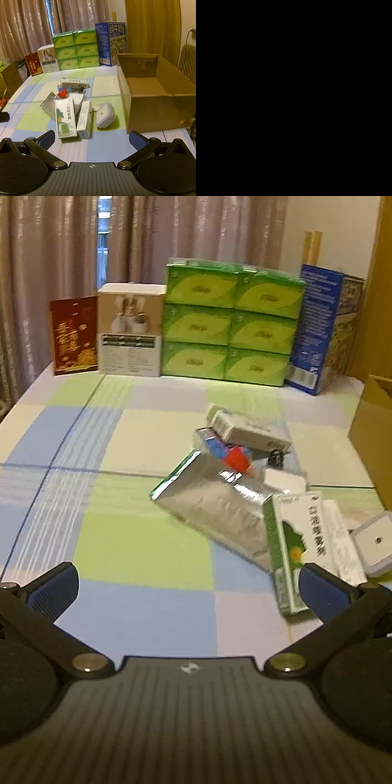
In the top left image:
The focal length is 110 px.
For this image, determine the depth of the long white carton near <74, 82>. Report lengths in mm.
477 mm
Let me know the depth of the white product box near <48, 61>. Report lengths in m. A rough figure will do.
0.66 m
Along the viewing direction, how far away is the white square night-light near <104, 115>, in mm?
307 mm
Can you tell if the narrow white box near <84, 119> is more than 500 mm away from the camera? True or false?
false
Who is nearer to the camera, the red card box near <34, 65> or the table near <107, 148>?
the table
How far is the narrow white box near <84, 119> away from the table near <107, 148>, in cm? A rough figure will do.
11 cm
